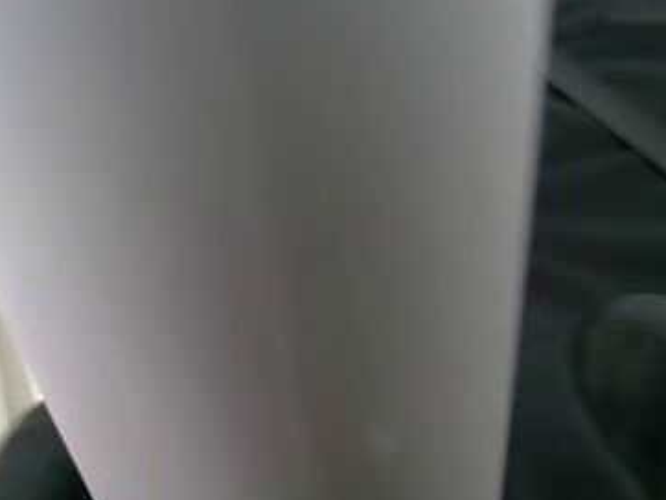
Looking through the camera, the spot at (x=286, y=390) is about 2.1 in away.
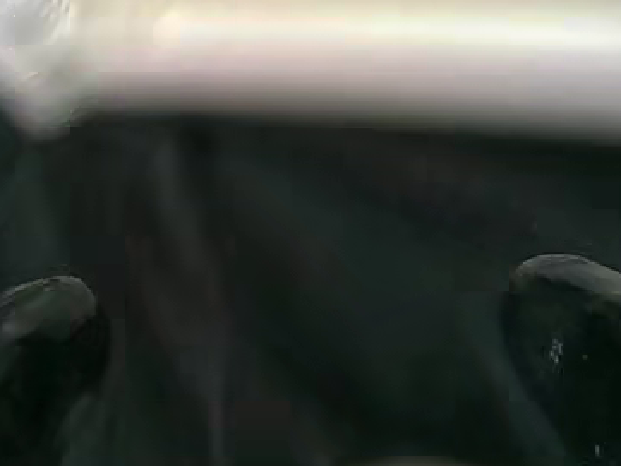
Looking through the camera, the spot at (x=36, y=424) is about 3.0 in away.
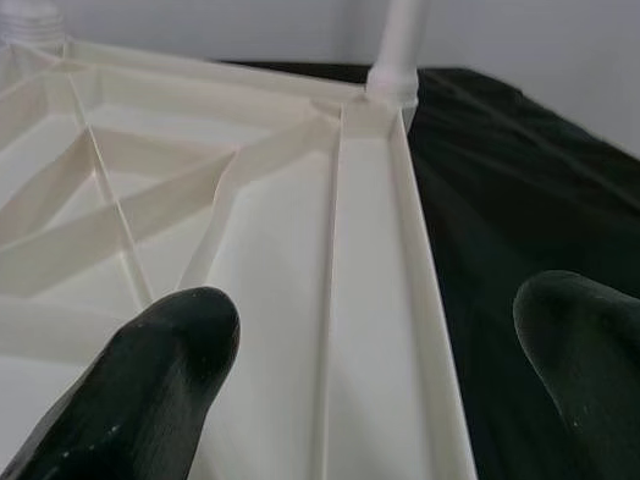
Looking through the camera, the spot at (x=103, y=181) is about 11.1 in away.
